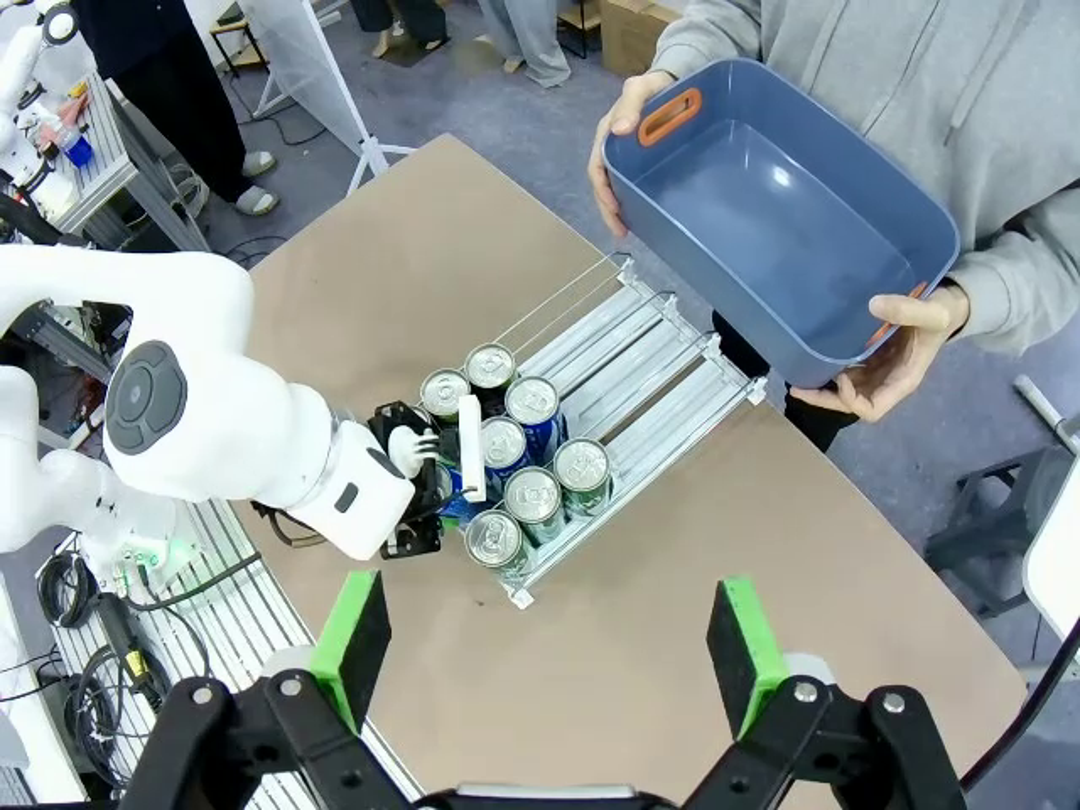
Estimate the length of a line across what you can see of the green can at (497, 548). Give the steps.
Actual span: about 4.7 cm
Edges: (486, 566), (515, 523)
Span in pixels = sqrt((515 - 486)^2 + (566 - 523)^2) = 52 px
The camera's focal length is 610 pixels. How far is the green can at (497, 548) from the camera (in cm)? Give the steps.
Distance = focal length * actual span / span in pixels = 610 * 4.7 / 52 = 55.1 cm
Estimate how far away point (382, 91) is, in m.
2.292
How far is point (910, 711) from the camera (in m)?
0.080
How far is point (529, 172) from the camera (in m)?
2.007
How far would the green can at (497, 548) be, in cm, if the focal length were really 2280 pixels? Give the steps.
Distance = focal length * actual span / span in pixels = 2280 * 4.7 / 52 = 206.1 cm
